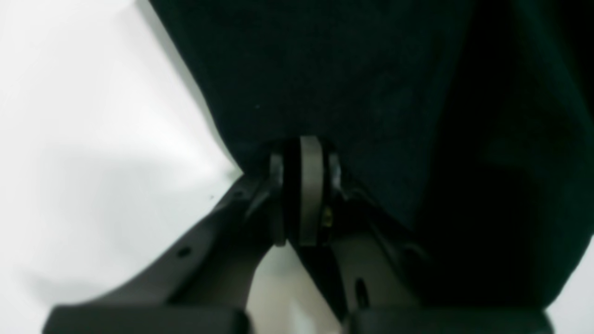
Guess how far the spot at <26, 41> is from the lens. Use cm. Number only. 11.8
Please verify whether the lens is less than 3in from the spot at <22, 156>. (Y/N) N
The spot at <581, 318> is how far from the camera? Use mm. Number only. 123
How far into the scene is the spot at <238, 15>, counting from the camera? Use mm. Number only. 112
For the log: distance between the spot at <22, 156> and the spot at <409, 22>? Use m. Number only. 0.196
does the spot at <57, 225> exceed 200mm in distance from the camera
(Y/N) N
